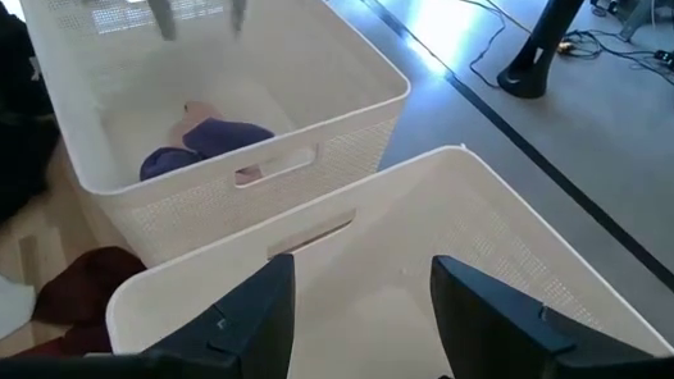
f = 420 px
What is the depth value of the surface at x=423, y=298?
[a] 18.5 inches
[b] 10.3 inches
a
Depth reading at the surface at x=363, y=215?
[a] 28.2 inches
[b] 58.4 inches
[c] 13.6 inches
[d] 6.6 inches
c
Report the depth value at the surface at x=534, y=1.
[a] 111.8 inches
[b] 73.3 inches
a
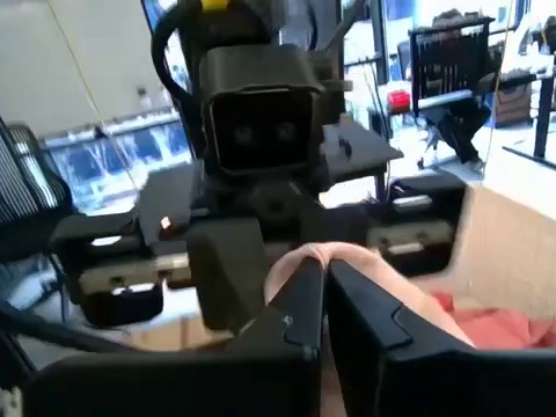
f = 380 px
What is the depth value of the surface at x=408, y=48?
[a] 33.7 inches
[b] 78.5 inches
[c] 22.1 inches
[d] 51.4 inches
b
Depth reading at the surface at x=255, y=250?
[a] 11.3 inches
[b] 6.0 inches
b
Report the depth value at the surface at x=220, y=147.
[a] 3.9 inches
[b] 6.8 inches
b
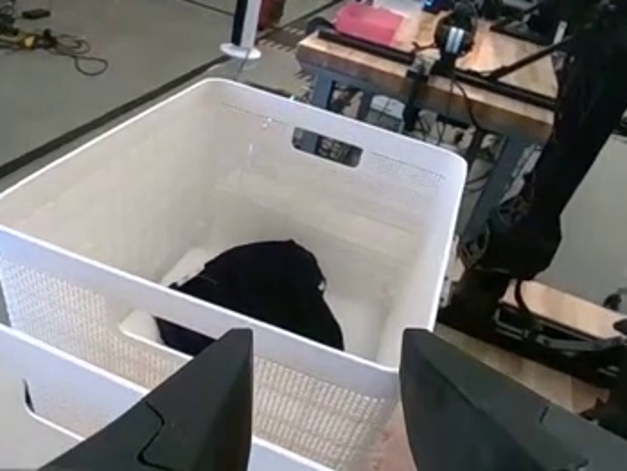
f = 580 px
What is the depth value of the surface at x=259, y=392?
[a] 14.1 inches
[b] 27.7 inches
a
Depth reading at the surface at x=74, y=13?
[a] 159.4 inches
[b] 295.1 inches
a
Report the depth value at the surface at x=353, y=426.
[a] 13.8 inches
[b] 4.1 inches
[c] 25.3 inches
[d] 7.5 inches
a
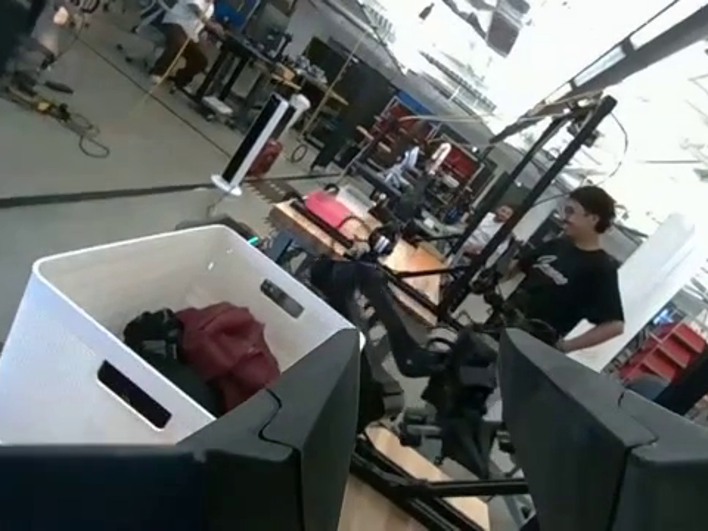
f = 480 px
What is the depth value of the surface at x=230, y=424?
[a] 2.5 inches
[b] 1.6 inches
a
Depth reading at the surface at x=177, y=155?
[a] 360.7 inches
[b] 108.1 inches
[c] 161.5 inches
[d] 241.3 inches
c
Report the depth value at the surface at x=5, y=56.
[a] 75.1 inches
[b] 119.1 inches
b
